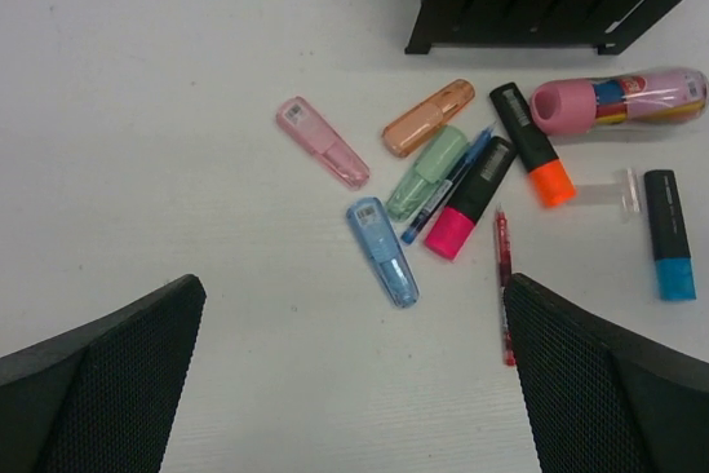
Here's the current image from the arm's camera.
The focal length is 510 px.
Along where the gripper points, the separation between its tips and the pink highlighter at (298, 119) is 232 mm.
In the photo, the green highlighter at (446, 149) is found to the right of the gripper.
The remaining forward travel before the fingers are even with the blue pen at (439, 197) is 193 mm.
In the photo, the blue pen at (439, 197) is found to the right of the gripper.
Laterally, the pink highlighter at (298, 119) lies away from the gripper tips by 47 mm to the left.
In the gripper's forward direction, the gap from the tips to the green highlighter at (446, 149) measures 222 mm.
